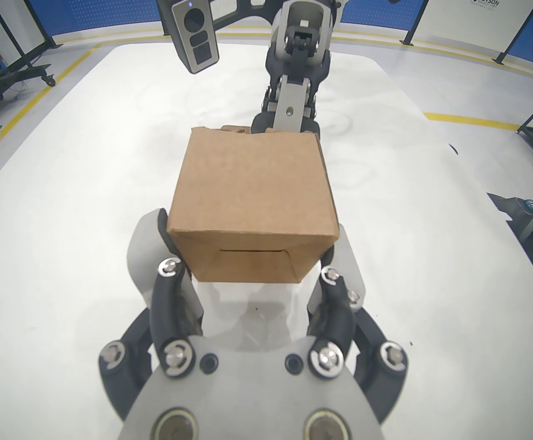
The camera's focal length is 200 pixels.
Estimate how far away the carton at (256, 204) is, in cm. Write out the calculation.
Actual size: about 8.0 cm
Endpoints: (171, 203), (334, 205)
Apparent size = sqrt((334 - 171)^2 + (205 - 203)^2) = 163 px
Depth = focal length * actual size / apparent size = 200 * 8.0 / 163 = 9.8 cm
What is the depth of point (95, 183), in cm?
20.6
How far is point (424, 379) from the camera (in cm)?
12.5
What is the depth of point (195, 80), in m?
0.336
